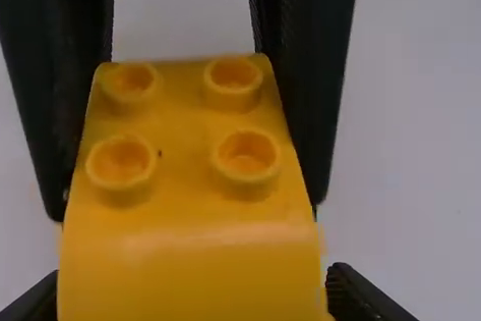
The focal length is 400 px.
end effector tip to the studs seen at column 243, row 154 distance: 2.0 inches.
